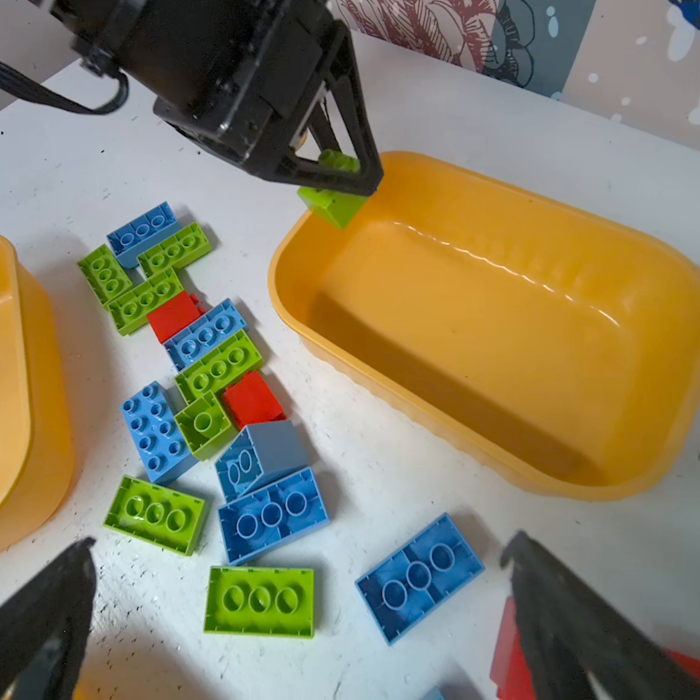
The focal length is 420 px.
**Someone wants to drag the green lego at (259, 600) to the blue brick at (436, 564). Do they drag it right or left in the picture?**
right

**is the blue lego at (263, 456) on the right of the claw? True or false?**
false

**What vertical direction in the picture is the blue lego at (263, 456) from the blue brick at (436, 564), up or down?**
up

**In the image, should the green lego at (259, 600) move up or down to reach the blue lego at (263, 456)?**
up

